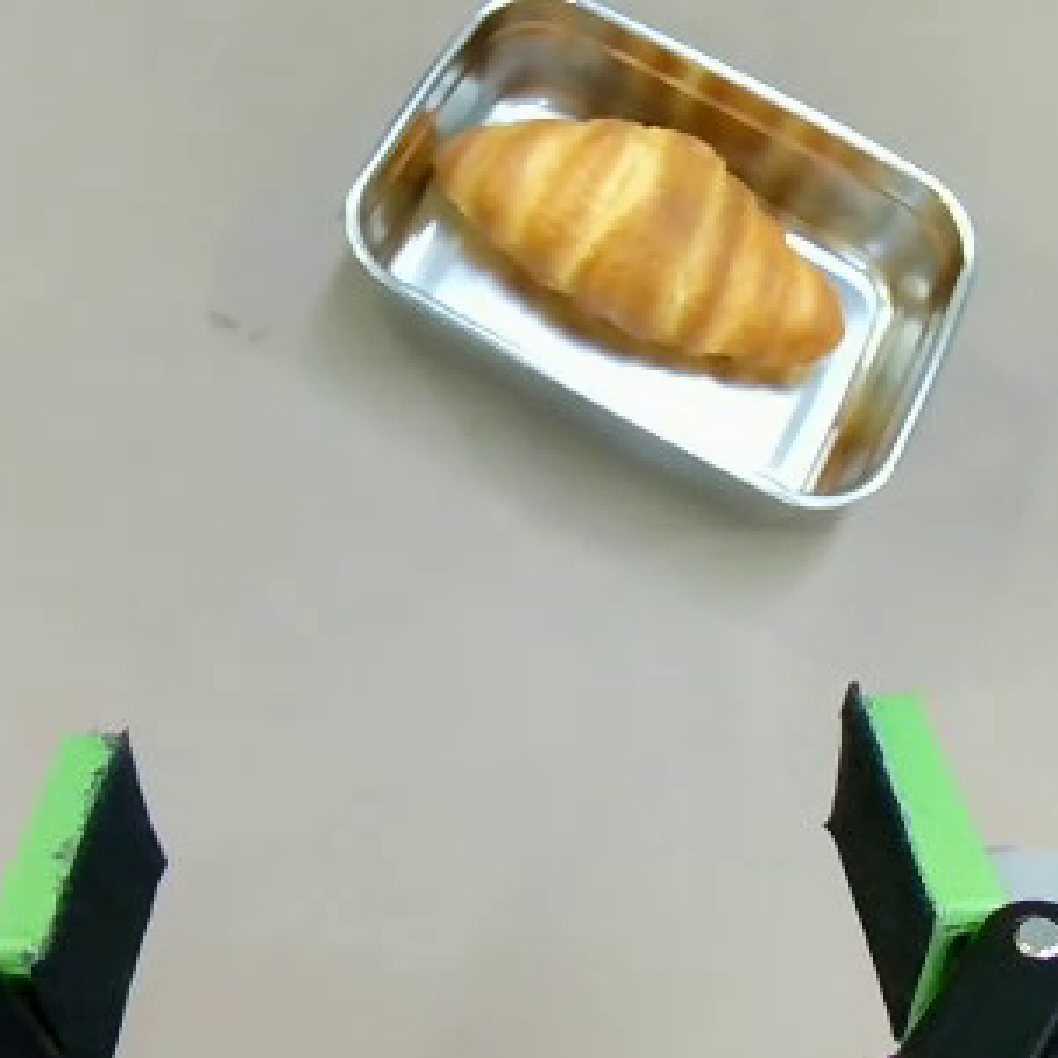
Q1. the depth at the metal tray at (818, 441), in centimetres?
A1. 42.0

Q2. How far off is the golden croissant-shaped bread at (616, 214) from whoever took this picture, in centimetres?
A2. 40.3

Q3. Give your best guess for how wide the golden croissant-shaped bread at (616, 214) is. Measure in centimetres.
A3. 7.1

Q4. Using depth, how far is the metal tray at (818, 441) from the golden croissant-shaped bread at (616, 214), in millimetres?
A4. 104

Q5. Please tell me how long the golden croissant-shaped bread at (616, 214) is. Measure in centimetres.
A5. 12.6

